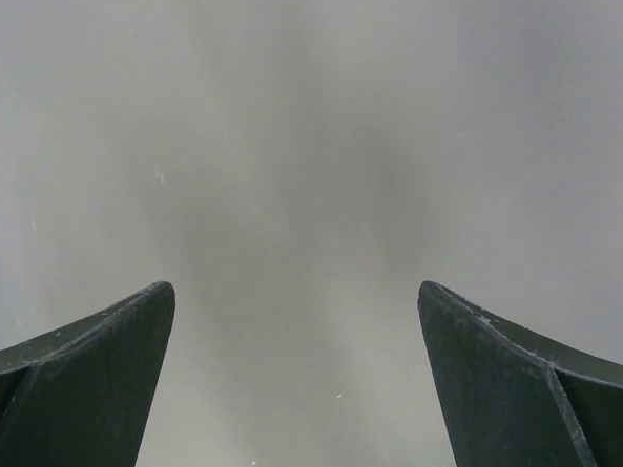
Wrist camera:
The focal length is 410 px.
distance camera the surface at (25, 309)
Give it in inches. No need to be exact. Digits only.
12
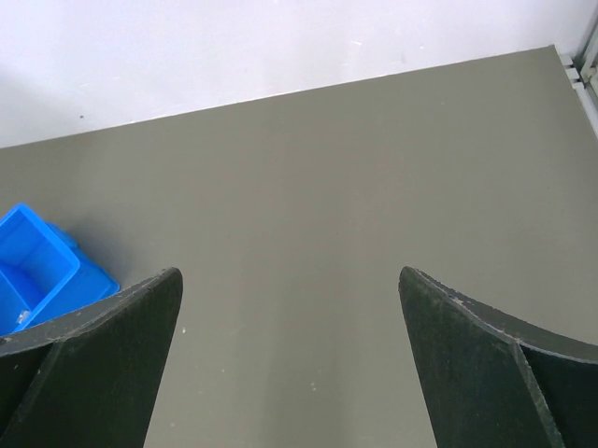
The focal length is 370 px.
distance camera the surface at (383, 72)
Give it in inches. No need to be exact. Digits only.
24
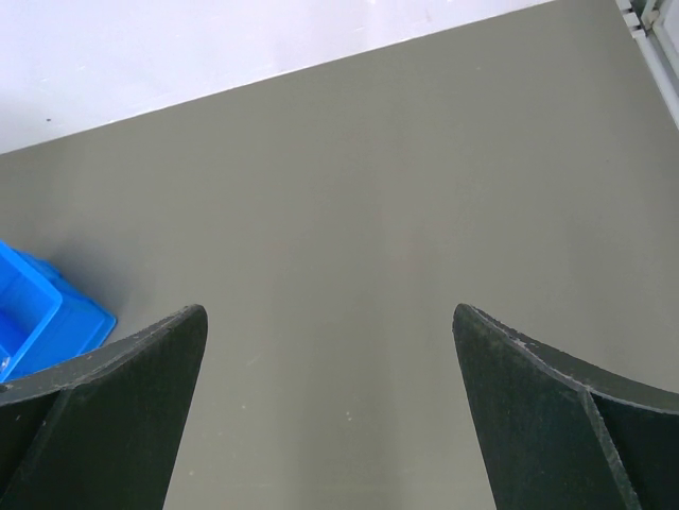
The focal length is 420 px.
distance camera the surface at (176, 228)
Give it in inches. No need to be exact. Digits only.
21
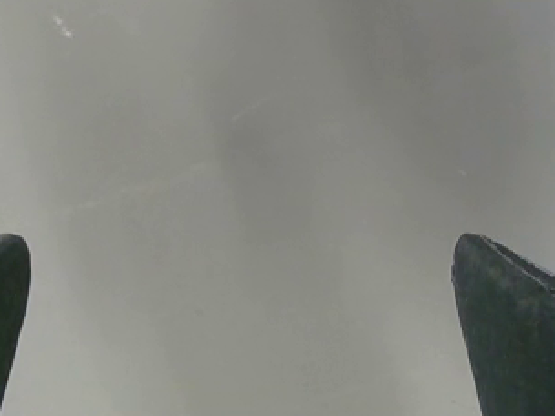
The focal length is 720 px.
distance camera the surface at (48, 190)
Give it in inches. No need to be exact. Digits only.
10
